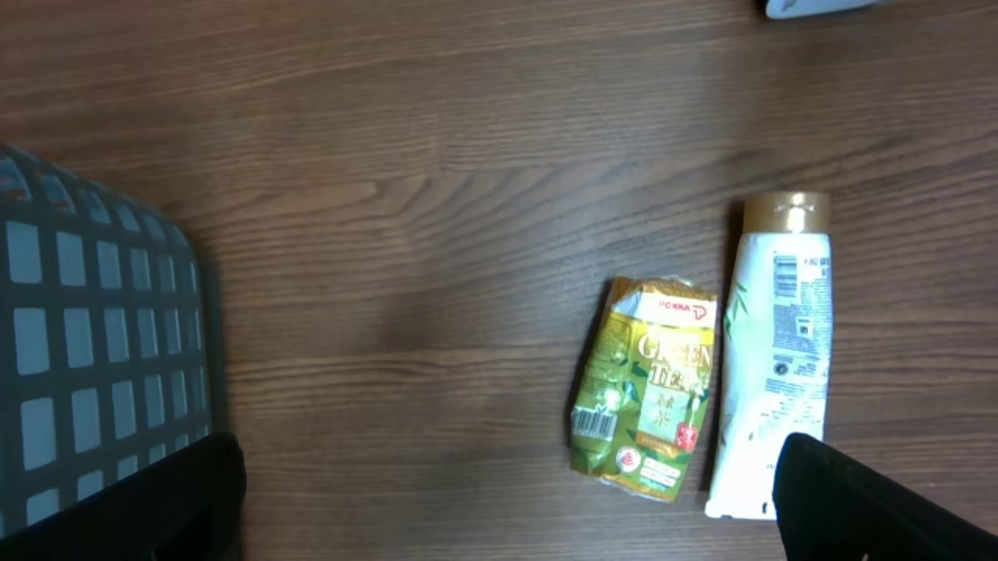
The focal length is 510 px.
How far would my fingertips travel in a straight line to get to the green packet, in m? 0.236 m
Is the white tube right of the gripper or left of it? right
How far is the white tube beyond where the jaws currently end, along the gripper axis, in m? 0.195 m
